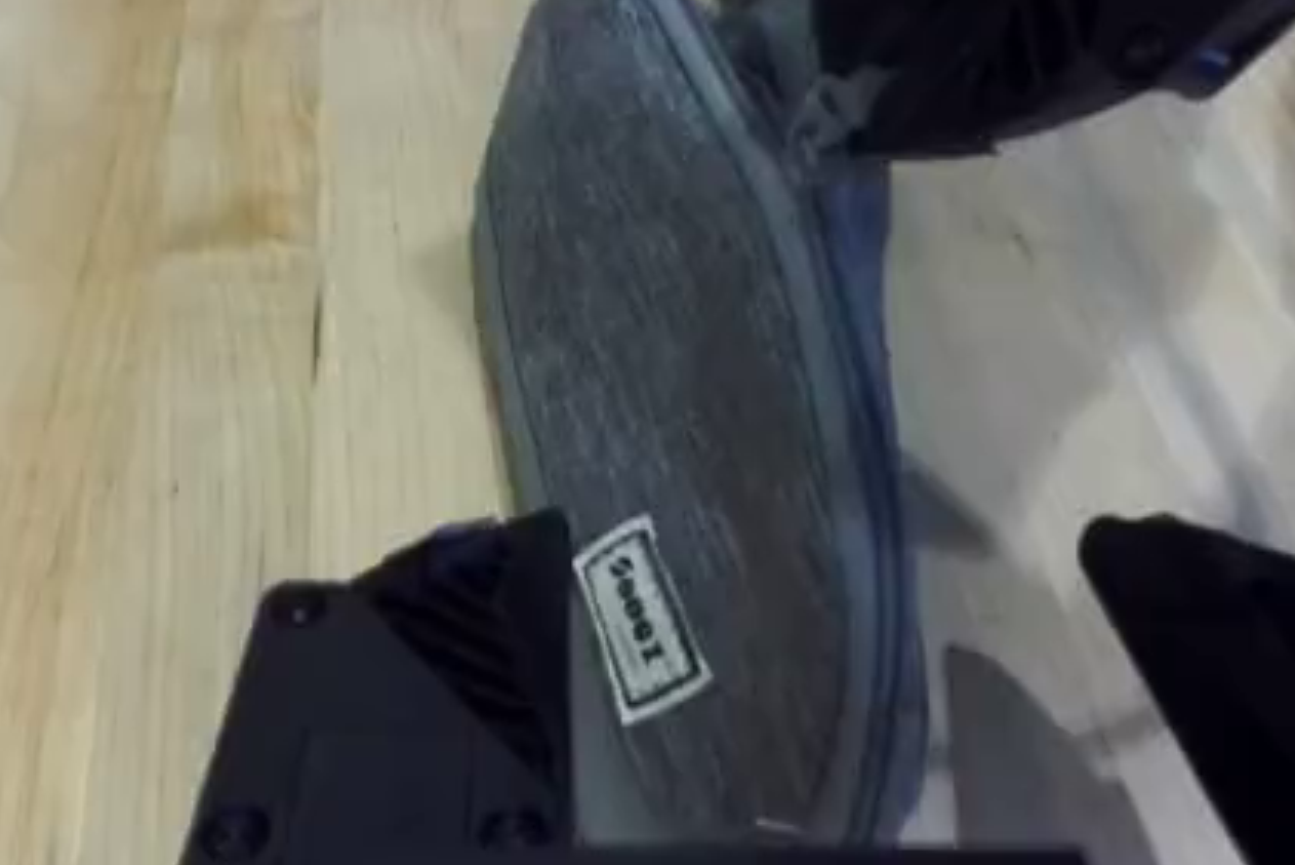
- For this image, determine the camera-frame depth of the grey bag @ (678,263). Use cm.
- Somewhere near 22.3 cm.
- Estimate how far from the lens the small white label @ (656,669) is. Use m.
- About 0.214 m from the camera.
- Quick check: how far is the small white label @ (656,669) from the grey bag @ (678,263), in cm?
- They're about 8.0 cm apart.
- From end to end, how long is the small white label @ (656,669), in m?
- Estimated 0.038 m.
